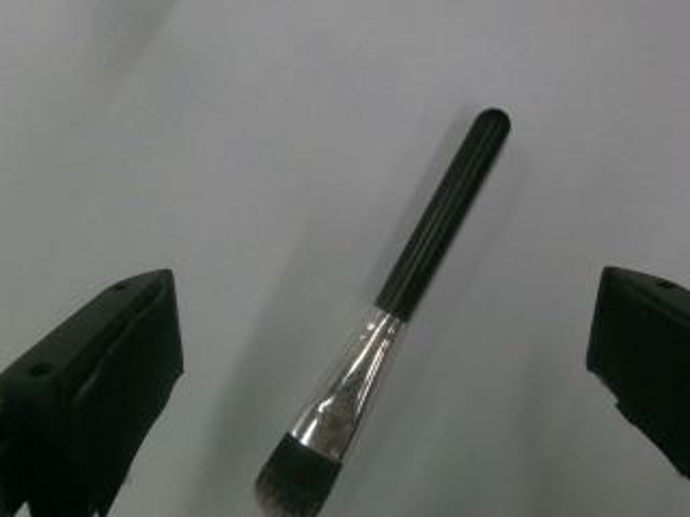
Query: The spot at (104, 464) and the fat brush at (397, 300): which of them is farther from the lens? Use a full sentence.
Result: Of the pair the spot at (104, 464) and the fat brush at (397, 300), the one farther out is the fat brush at (397, 300).
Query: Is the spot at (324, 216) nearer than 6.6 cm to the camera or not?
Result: No
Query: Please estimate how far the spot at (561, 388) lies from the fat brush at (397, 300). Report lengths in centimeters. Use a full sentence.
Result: The vector from the spot at (561, 388) to the fat brush at (397, 300) has a length of 6.0 cm.
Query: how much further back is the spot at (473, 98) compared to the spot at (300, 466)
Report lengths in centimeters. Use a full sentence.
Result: Taking the spot at (300, 466) as the reference, the spot at (473, 98) is farther away by 2.6 cm.
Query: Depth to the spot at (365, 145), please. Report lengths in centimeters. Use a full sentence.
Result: By my estimate, the spot at (365, 145) is 15.6 cm from the camera.
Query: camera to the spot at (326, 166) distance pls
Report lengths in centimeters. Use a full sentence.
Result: The distance between the lens and the spot at (326, 166) is 15.5 cm.
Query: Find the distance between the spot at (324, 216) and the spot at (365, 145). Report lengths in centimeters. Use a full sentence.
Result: The Euclidean distance from the spot at (324, 216) to the spot at (365, 145) measures 2.8 cm.
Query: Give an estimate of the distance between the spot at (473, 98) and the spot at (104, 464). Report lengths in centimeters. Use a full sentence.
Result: The distance from the spot at (473, 98) to the spot at (104, 464) is 14.7 cm.
